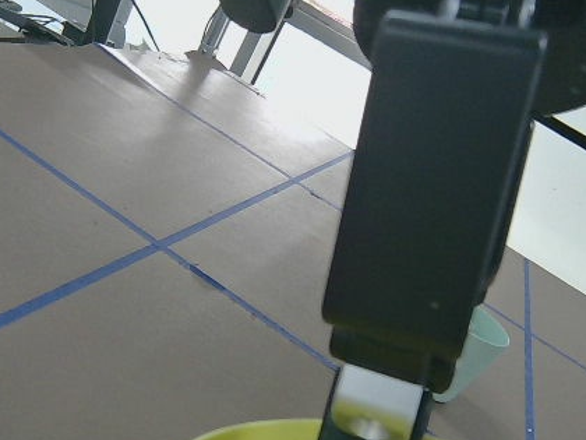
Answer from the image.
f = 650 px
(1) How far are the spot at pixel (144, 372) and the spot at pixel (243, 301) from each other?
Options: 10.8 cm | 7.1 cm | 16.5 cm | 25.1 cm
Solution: 16.5 cm
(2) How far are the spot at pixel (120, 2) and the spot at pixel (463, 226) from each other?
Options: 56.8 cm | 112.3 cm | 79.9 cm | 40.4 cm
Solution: 112.3 cm
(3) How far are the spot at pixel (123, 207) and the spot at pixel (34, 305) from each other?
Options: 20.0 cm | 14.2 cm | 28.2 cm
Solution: 20.0 cm
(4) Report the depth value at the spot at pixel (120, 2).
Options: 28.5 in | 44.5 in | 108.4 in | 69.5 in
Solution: 44.5 in
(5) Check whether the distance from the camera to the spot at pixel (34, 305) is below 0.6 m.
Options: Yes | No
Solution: Yes
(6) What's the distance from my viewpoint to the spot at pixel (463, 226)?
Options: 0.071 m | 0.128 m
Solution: 0.128 m
